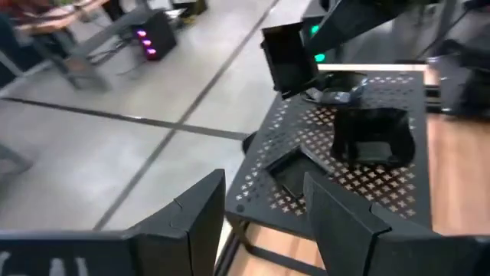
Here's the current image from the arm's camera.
Because of the rounded dark plate at 373,134, which side of the frame is the safe lane, left or right? left
Suppose you stand behind the camera facing the same way. Which shoulder, right or left, is the rounded dark plate at 373,134 closer to? right
